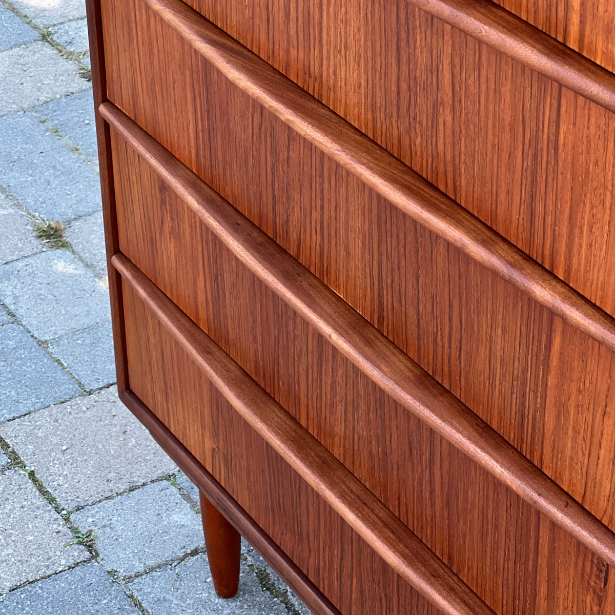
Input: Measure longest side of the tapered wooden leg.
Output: The physical length of the tapered wooden leg comes to roughly 14 cm.
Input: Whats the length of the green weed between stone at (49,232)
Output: Taking its longest dimension, the green weed between stone at (49,232) measures about 9 cm.
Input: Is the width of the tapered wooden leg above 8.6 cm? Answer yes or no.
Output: No
